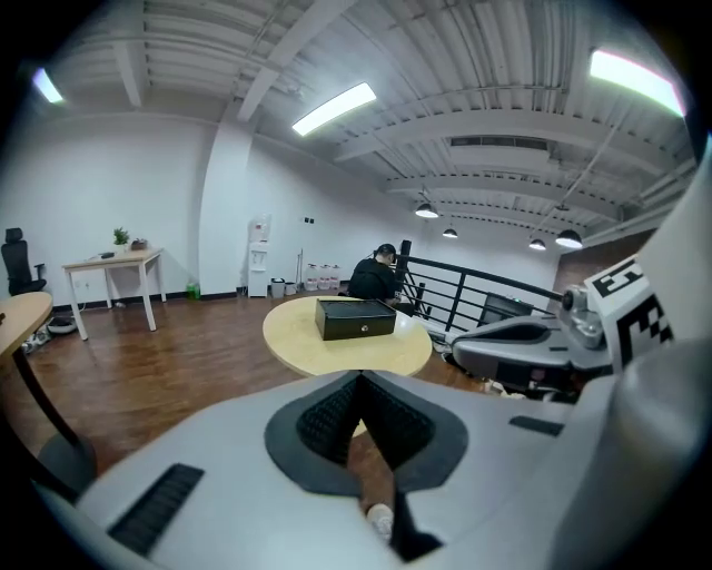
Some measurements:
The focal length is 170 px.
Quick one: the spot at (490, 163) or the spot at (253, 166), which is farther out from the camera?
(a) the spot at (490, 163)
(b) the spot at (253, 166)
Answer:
(b) the spot at (253, 166)
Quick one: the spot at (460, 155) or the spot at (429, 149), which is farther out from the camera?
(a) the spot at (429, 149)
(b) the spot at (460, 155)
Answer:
(a) the spot at (429, 149)
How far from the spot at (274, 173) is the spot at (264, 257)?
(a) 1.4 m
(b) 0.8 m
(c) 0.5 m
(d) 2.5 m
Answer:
(a) 1.4 m
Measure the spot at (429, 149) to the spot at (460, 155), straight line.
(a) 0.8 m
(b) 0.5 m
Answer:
(a) 0.8 m
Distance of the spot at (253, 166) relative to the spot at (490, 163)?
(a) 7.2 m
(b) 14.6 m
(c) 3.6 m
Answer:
(c) 3.6 m
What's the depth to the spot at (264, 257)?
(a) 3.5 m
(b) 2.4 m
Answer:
(b) 2.4 m
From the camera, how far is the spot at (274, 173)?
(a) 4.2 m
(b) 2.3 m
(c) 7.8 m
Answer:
(b) 2.3 m
